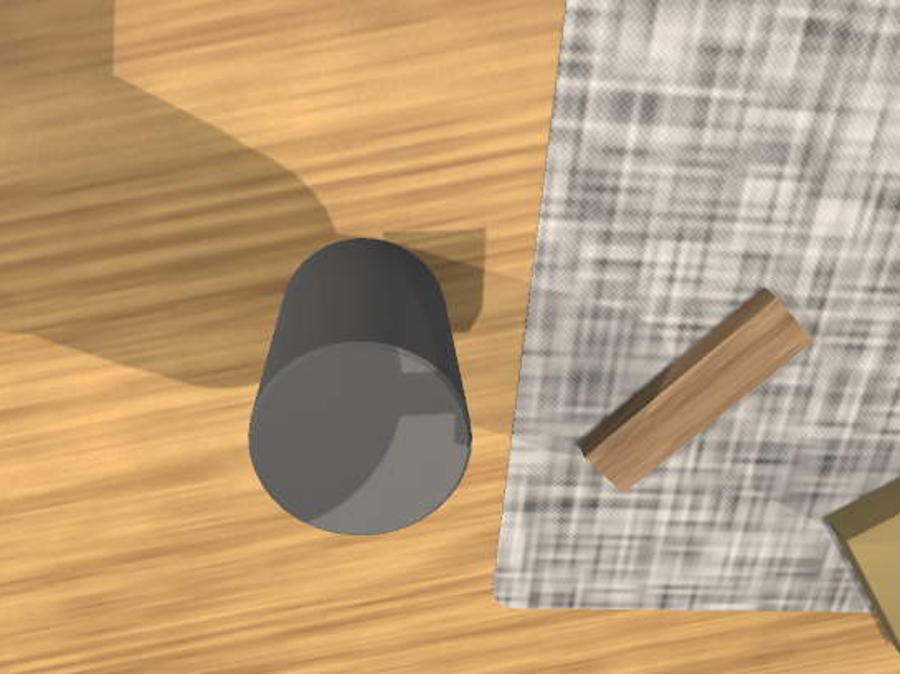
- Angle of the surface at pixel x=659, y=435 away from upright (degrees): 90
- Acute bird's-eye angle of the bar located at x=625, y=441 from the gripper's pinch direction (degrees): 43
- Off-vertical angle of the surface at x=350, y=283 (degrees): 0
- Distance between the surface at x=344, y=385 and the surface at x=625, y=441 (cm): 13
